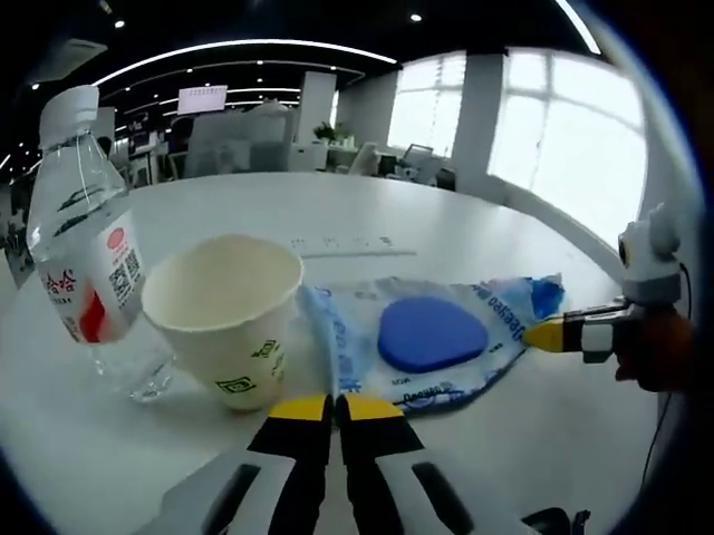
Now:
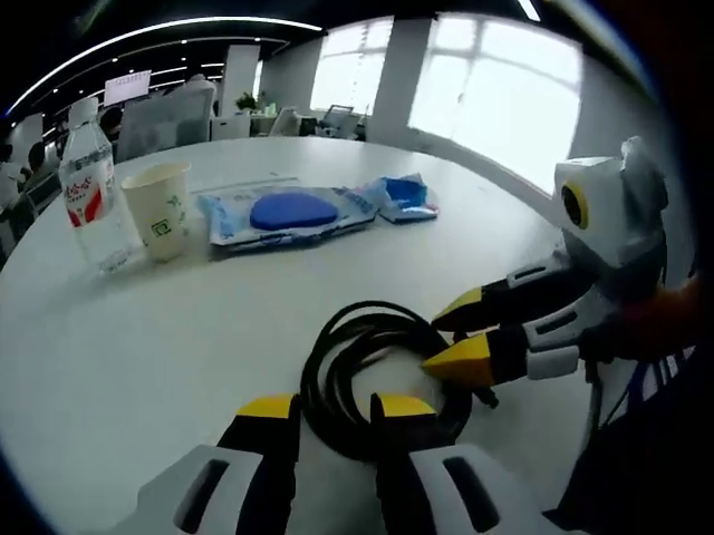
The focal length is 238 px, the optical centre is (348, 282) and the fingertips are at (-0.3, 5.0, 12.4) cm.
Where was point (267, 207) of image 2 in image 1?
[404, 327]
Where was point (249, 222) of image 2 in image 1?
[377, 350]
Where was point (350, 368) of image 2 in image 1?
out of view
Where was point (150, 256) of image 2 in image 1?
[216, 395]
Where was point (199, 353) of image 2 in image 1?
out of view
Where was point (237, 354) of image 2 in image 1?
out of view
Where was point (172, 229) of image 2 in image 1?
[257, 384]
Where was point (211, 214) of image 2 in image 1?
[325, 336]
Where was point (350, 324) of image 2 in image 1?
out of view
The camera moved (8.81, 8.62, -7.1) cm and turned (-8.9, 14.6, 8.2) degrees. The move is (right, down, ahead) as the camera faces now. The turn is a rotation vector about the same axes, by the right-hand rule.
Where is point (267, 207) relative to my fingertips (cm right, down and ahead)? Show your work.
Match in image 1: (404, 327)
Lens distortion: too large to triangulate
Depth ≈ 24.3 cm
Right of the camera ≈ -9.0 cm
Down from the camera ≈ -8.2 cm
From the fingertips = (right, down, depth) − fingertips = (-9.0, -8.2, 24.3) − (-0.3, 5.0, 12.4) = (-8.7, -13.2, 11.9) cm
Between the fingers? no
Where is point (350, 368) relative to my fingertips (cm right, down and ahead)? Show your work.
Match in image 1: out of view, so can't triangulate
Depth ≈ 13.8 cm
Right of the camera ≈ 0.1 cm
Down from the camera ≈ 5.2 cm
From the fingertips = (right, down, depth) − fingertips = (0.1, 5.2, 13.8) − (-0.3, 5.0, 12.4) = (0.4, 0.2, 1.4) cm
Between the fingers? maybe
